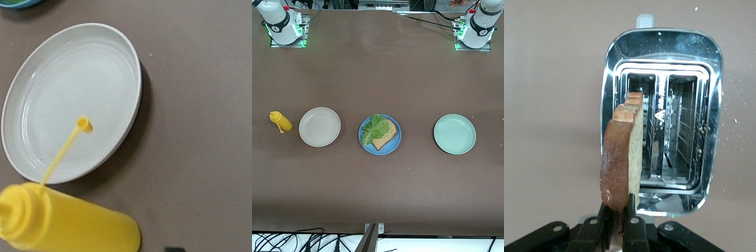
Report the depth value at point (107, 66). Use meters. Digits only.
0.466
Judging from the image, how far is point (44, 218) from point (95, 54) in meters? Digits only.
0.251
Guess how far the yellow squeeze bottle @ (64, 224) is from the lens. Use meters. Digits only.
0.293
